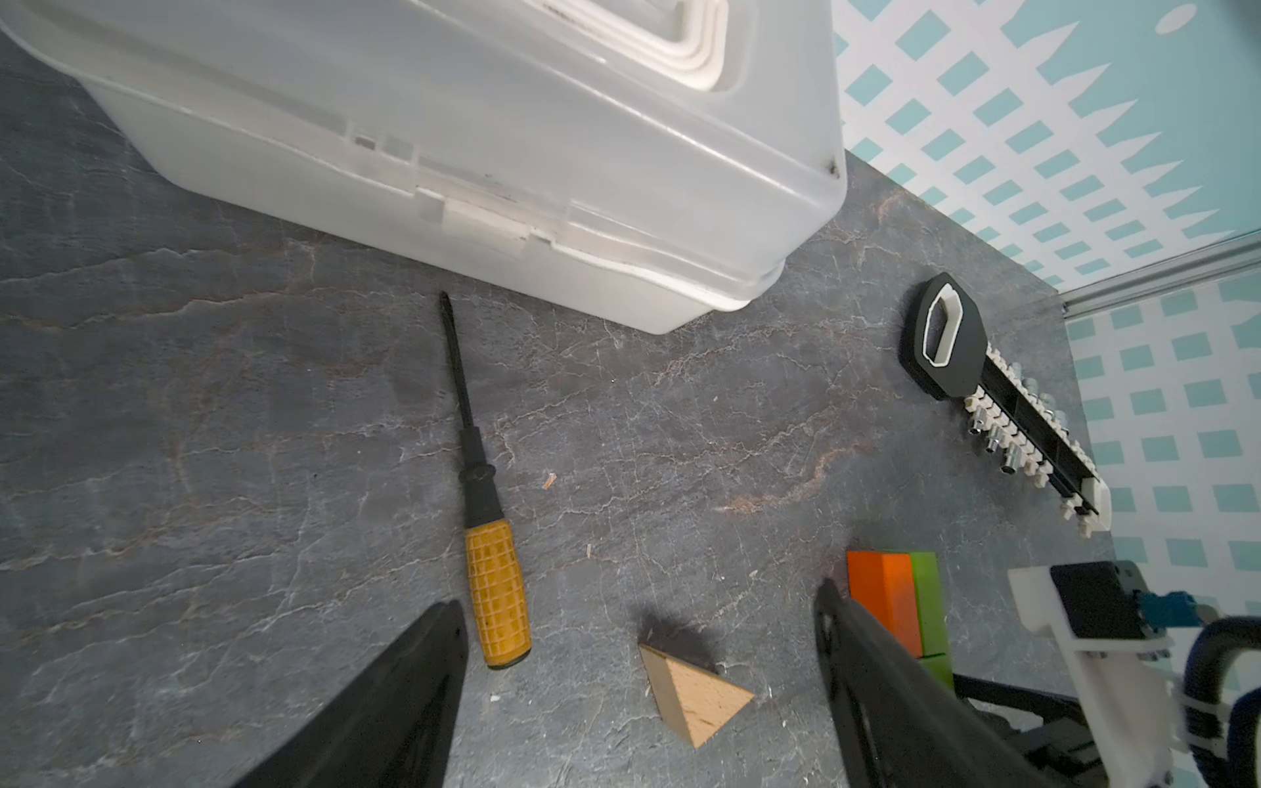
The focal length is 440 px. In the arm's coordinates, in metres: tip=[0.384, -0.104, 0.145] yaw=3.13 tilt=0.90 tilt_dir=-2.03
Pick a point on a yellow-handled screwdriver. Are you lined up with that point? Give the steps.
Yellow-handled screwdriver: pixel (496, 584)
Spot straight below the gripper: (512, 585)
Error right in the picture: about -0.007 m
Error up in the picture: about 0.001 m
Picture right, in the arm's axes = (cos(yaw), sin(yaw)) = (cos(3.13), sin(3.13)) = (-1.000, 0.012)
Picture up, in the arm's axes = (-sin(yaw), cos(yaw)) = (-0.012, -1.000)
Move = error right * picture right + error up * picture up = -0.007 * (-1.000, 0.012) + 0.001 * (-0.012, -1.000) = (0.007, -0.001) m
Goal = tip + move = (0.384, -0.104) + (0.007, -0.001) = (0.391, -0.105) m
Distance to move = sqrt(0.007^2 + (-0.001)^2) = 0.007 m
Lined up (within 0.02 m)? 0.007 < 0.02, so yes
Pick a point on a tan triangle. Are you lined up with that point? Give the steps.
Tan triangle: pixel (698, 701)
Spot straight below the gripper: (512, 585)
Error right in the picture: about 0.090 m
Error up in the picture: about -0.051 m
Picture right, in the arm's axes = (cos(yaw), sin(yaw)) = (cos(3.13), sin(3.13)) = (-1.000, 0.012)
Picture up, in the arm's axes = (-sin(yaw), cos(yaw)) = (-0.012, -1.000)
Move = error right * picture right + error up * picture up = 0.090 * (-1.000, 0.012) + (-0.051) * (-0.012, -1.000) = (-0.089, 0.052) m
Goal = tip + move = (0.384, -0.104) + (-0.089, 0.052) = (0.295, -0.052) m
Distance to move = sqrt((-0.089)^2 + 0.052^2) = 0.103 m
Lined up (within 0.02 m)? 0.103 >= 0.02, so no
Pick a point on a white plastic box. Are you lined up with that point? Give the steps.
White plastic box: pixel (597, 154)
Spot straight below the gripper: (512, 585)
Error right in the picture: about -0.007 m (measured parallel to the ground, though from here the point appears right of the landing spot)
Error up in the picture: about 0.130 m
Picture right, in the arm's axes = (cos(yaw), sin(yaw)) = (cos(3.13), sin(3.13)) = (-1.000, 0.012)
Picture up, in the arm's axes = (-sin(yaw), cos(yaw)) = (-0.012, -1.000)
Move = error right * picture right + error up * picture up = -0.007 * (-1.000, 0.012) + 0.130 * (-0.012, -1.000) = (0.005, -0.130) m
Goal = tip + move = (0.384, -0.104) + (0.005, -0.130) = (0.389, -0.234) m
Distance to move = sqrt(0.005^2 + (-0.130)^2) = 0.130 m
Lined up (within 0.02 m)? 0.130 >= 0.02, so no
